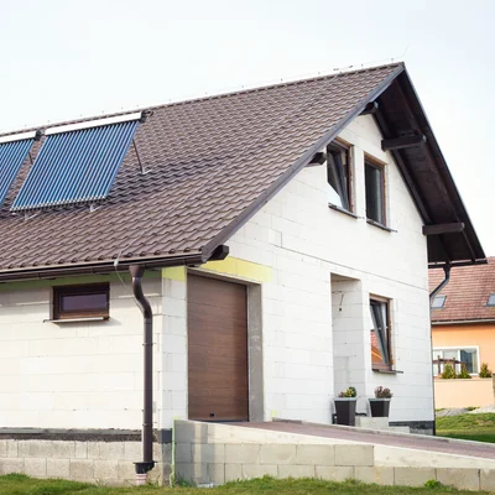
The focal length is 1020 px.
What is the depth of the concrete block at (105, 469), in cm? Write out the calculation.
Opposite edges: (89, 471), (122, 471)
Physical size ≈ 40.4 cm
Size in the image = 122 - 89 = 33 px
Distance = focal length · physical size / size in the image = 1020 · 40.4 / 33 = 1248.7 cm
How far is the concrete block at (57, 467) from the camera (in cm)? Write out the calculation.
Opposite edges: (46, 468), (70, 468)
Physical size ≈ 30.4 cm
Size in the image = 70 - 46 = 24 px
Distance = focal length · physical size / size in the image = 1020 · 30.4 / 24 = 1292.0 cm
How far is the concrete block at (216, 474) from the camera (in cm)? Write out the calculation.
Opposite edges: (216, 463), (216, 485)
Physical size ≈ 27.1 cm
Size in the image = 485 - 463 = 22 px
Distance = focal length · physical size / size in the image = 1020 · 27.1 / 22 = 1256.5 cm
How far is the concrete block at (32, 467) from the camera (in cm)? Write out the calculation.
Opposite edges: (17, 461), (47, 464)
Physical size ≈ 39.2 cm
Size in the image = √((47 - 17)² + (464 - 461)²) = 30 px
Distance = focal length · physical size / size in the image = 1020 · 39.2 / 30 = 1332.8 cm
